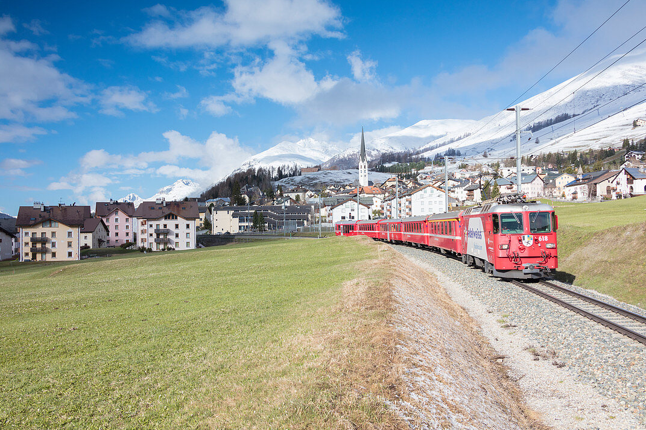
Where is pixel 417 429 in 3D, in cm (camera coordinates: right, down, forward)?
(132, 299, 547)

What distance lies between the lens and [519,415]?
7.93 m

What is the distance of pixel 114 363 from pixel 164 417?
3.55m

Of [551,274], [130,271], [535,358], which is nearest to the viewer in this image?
[535,358]

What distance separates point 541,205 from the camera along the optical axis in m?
19.9

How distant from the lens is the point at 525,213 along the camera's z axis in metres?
19.7

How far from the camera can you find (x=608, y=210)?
40.0 metres

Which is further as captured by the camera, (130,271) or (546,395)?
(130,271)

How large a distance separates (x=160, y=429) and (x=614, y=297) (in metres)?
19.3

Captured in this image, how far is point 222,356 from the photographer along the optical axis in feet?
29.1

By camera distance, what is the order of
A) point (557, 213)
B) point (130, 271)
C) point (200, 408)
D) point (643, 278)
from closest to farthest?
point (200, 408) < point (643, 278) < point (130, 271) < point (557, 213)

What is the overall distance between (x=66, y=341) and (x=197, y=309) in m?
4.52

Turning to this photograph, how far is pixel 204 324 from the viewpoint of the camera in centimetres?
1216

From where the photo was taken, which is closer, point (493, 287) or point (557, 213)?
point (493, 287)

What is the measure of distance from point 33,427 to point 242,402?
309 centimetres

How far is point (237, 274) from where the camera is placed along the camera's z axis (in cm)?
2554

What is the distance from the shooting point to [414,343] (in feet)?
29.6

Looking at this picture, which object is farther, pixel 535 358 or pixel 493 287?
pixel 493 287

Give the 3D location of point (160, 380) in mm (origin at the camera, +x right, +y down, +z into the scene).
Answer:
(-3180, 3245, 7629)

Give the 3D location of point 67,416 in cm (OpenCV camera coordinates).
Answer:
(-410, 324, 627)

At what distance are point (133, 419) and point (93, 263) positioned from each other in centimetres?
4136

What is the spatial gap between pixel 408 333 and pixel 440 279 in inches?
578

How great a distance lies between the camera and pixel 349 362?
7.45 metres
